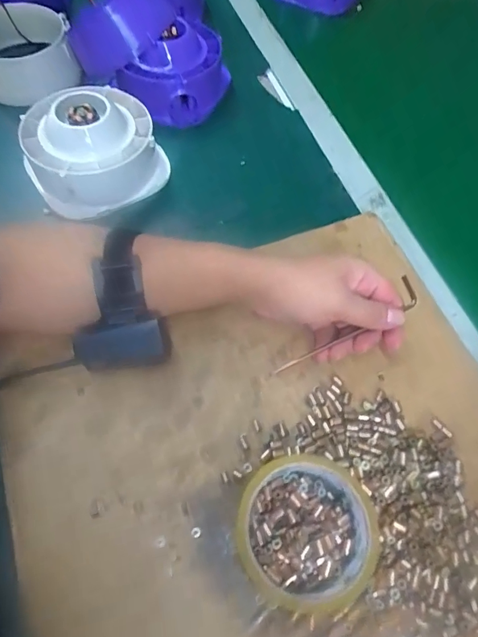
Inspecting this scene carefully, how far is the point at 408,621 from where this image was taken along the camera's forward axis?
279mm

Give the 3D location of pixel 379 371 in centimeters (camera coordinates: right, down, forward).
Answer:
(12.2, 4.6, 36.1)

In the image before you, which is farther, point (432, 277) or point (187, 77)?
point (187, 77)

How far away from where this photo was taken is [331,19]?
0.694 meters

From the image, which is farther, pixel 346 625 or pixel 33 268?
pixel 33 268

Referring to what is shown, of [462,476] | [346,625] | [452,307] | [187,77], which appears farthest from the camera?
[187,77]

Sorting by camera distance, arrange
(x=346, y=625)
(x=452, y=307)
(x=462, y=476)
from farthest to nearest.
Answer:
(x=452, y=307) > (x=462, y=476) > (x=346, y=625)

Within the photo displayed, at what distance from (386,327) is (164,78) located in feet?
1.205

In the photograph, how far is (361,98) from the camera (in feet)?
2.949

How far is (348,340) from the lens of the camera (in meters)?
0.350

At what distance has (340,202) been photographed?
47.1cm

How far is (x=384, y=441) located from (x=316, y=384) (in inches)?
2.70

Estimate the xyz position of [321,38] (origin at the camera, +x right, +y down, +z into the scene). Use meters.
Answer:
(0.147, -0.497, 0.740)

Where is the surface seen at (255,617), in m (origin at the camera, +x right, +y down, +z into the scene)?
(0.012, 0.207, 0.289)

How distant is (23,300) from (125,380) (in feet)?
0.340

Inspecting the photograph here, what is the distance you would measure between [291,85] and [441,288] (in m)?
0.478

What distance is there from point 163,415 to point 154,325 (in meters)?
0.073

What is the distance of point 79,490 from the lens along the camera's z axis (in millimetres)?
307

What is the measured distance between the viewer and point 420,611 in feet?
0.922

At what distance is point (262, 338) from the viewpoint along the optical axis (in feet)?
1.219

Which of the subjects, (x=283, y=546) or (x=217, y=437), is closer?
(x=283, y=546)

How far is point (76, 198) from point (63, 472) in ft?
0.884

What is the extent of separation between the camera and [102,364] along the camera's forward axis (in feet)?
1.113
